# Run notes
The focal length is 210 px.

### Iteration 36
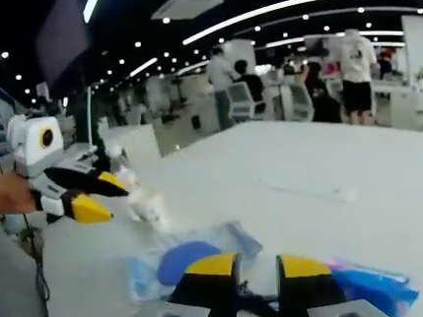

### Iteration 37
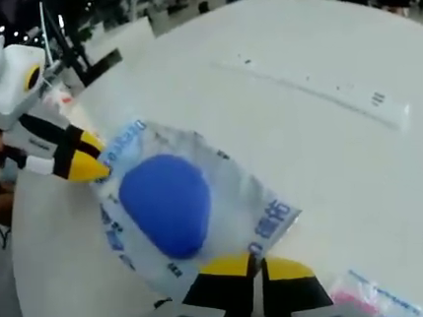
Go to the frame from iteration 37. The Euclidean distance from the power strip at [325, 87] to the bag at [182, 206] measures 20.4 cm.
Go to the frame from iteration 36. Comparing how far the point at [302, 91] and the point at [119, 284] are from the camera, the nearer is the point at [119, 284].
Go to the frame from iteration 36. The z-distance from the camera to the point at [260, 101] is 291.4 cm.
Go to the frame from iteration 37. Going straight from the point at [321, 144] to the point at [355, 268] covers 11.0 cm.
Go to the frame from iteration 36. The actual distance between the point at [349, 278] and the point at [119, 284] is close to 34.0 cm.
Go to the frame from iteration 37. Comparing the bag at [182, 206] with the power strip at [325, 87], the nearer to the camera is the bag.
